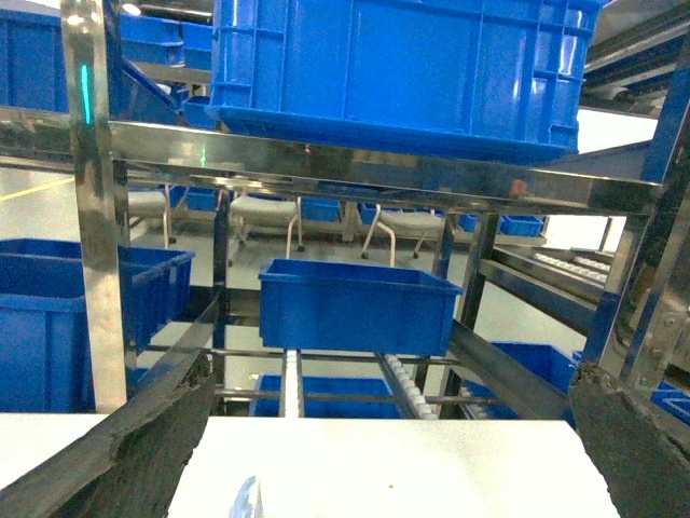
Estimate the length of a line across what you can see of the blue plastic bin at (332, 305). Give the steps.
Real span ≈ 45.3 cm
Edge pixels: (261, 302), (452, 312)
Span in the image = √((452 − 261)² + (312 − 302)²) = 191 px
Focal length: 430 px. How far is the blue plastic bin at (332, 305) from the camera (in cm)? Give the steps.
Depth = focal length × real span / span in the image = 430 × 45.3 / 191 = 102.0 cm
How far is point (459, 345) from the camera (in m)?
1.124
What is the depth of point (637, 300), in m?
0.577
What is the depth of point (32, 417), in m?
0.507
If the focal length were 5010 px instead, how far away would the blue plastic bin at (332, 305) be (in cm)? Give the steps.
Depth = focal length × real span / span in the image = 5010 × 45.3 / 191 = 1188.2 cm
